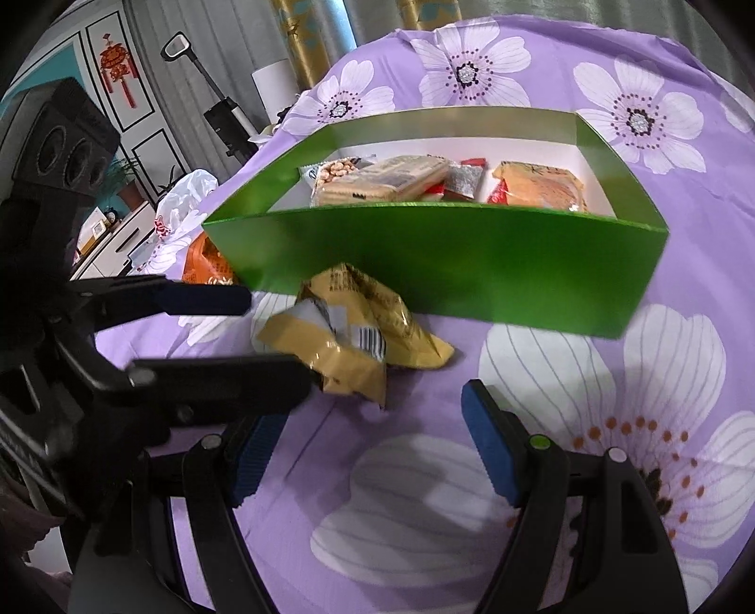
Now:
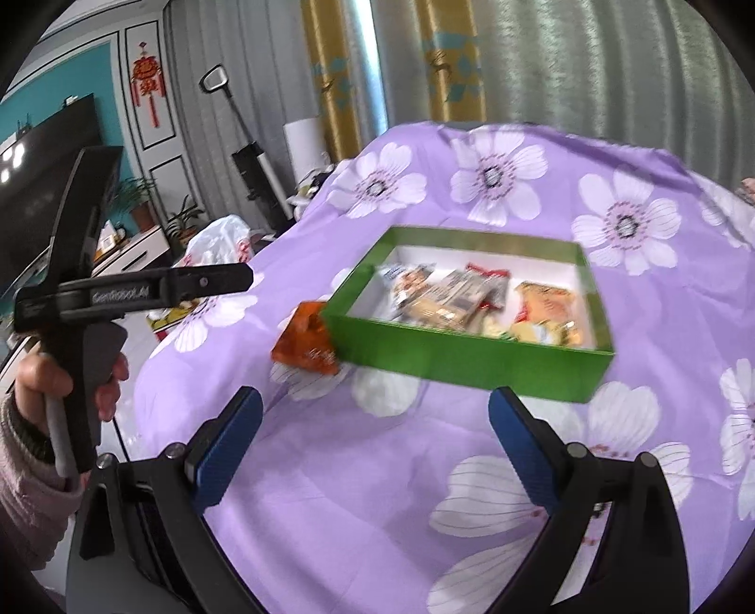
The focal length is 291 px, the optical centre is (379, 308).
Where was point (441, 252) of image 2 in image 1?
[395, 145]
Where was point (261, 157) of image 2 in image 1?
[235, 111]
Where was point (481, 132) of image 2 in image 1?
[447, 30]
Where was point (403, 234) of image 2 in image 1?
[343, 129]
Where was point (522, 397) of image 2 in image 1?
[501, 326]
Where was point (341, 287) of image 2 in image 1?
[236, 193]
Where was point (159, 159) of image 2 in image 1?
[140, 137]
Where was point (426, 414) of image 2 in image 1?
hidden
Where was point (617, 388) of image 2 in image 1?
[664, 315]
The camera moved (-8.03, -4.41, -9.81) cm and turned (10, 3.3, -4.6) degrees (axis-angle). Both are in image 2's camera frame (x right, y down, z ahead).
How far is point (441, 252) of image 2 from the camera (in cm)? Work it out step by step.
Match in image 1: (395, 145)
Lens distortion: too large to triangulate
Depth ≈ 40.7 cm
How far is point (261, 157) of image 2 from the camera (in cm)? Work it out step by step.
Match in image 1: (235, 111)
Lens distortion: too large to triangulate
Depth ≈ 120.0 cm
